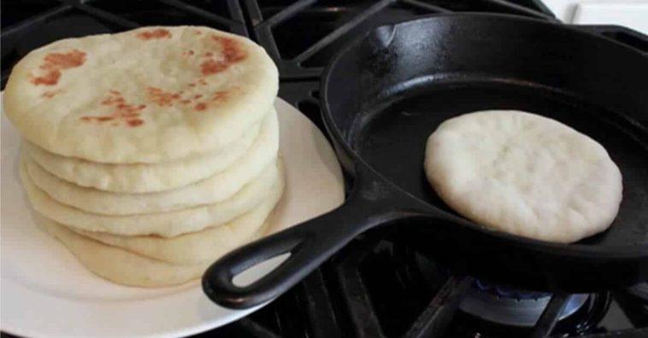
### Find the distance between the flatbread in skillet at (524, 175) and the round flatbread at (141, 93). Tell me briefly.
roughly 28.2 cm

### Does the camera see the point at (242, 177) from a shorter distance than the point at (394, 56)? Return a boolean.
true

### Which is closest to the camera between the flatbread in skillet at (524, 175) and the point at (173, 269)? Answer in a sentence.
The point at (173, 269) is closer.

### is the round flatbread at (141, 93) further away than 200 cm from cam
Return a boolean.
false

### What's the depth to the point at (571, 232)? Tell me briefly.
About 74.4 cm.

